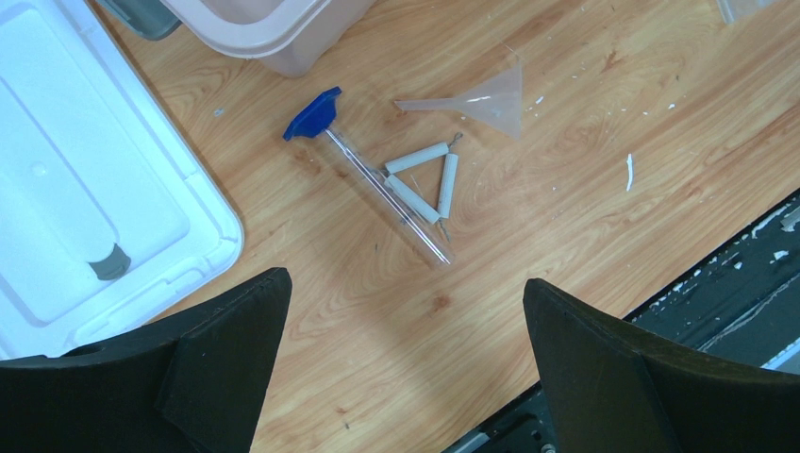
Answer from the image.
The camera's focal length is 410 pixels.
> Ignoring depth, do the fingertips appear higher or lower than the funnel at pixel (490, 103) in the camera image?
lower
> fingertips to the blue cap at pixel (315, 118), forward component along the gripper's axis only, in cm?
17.3 centimeters
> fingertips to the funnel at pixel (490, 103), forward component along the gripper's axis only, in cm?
23.1 centimeters
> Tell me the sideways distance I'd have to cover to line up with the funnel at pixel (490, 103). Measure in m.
right by 0.068 meters
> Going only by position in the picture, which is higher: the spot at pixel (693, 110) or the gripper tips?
the spot at pixel (693, 110)
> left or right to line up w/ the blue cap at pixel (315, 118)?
left
